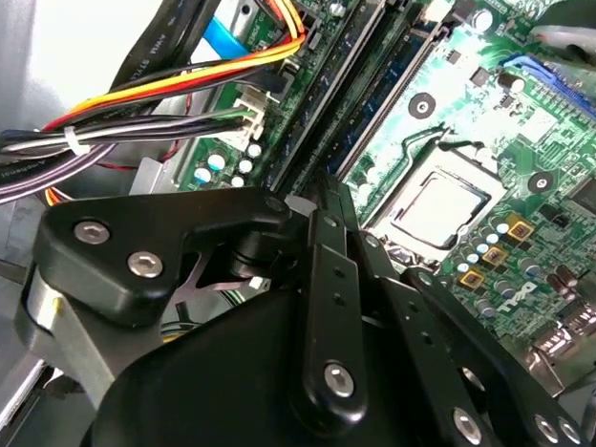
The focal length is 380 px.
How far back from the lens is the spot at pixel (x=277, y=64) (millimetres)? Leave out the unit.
137
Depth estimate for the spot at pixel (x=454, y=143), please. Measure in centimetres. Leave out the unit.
17.4
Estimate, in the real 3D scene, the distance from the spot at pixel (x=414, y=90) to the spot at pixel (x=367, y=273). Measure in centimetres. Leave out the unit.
9.4
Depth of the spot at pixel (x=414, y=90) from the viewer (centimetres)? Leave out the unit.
16.1
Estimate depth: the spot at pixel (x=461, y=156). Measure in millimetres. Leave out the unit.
174
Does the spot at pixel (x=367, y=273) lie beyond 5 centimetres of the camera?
Yes.
